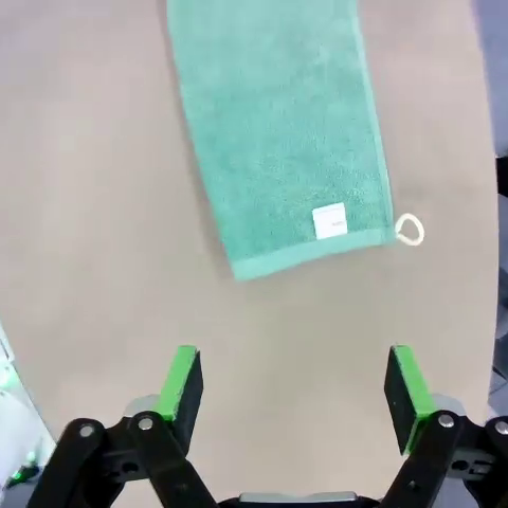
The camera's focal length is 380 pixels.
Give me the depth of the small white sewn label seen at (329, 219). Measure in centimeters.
37.3 cm.
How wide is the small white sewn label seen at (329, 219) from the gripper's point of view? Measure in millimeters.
31 mm.
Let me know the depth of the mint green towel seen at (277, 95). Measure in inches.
13.1 in.
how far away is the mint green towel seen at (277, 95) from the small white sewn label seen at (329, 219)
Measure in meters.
0.129 m.
